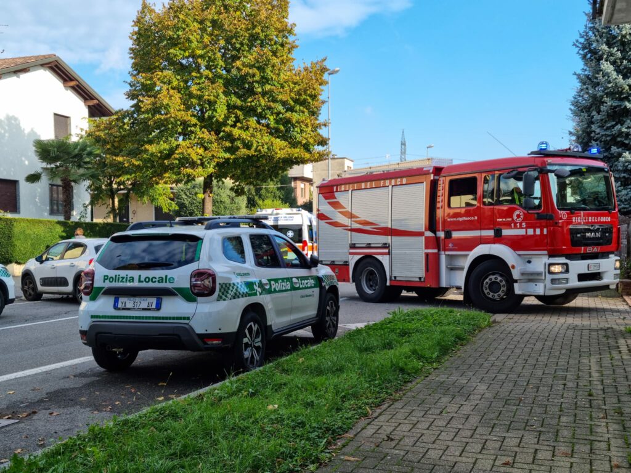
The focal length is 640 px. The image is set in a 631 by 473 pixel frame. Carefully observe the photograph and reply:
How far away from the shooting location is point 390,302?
581 inches

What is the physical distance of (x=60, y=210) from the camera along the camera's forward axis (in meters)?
31.8

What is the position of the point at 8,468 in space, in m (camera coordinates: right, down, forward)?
(-1.79, 1.35, 3.71)

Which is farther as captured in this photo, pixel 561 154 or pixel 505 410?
pixel 561 154

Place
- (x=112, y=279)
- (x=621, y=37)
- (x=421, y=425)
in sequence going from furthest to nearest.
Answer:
(x=621, y=37)
(x=112, y=279)
(x=421, y=425)

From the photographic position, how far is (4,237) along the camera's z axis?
22.9 meters

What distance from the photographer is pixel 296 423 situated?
4555 mm

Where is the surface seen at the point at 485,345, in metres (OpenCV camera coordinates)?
(2.14, 1.37, 8.01)

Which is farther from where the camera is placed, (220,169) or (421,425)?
(220,169)

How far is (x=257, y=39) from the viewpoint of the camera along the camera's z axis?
28031 millimetres

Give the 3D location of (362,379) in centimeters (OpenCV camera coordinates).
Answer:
(43, 130, 582)

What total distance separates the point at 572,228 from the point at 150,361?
7744 millimetres

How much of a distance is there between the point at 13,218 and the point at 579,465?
23.2 m

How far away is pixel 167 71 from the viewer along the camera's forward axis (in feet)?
87.2

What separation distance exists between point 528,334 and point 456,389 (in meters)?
3.75

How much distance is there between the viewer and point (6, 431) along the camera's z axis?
5.15 meters

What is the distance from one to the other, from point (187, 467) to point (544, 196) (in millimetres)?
9367

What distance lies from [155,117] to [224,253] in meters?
20.3

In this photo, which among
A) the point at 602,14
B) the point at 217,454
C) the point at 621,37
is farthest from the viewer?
the point at 621,37

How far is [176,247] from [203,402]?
2131mm

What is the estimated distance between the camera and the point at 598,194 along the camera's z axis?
475 inches

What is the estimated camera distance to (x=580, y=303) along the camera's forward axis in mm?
14047

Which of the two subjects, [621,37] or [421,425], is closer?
[421,425]
